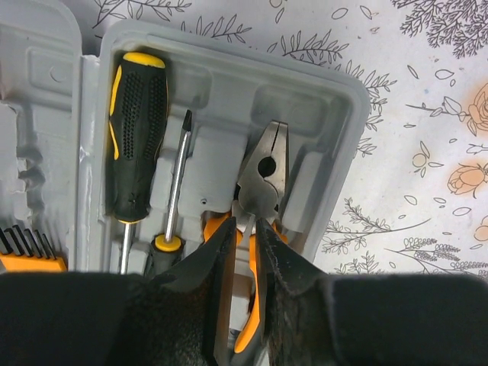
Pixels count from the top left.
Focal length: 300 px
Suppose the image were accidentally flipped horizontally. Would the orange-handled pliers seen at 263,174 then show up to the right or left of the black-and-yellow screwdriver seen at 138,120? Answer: left
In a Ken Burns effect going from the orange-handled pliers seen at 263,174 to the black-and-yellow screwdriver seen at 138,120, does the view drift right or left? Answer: left
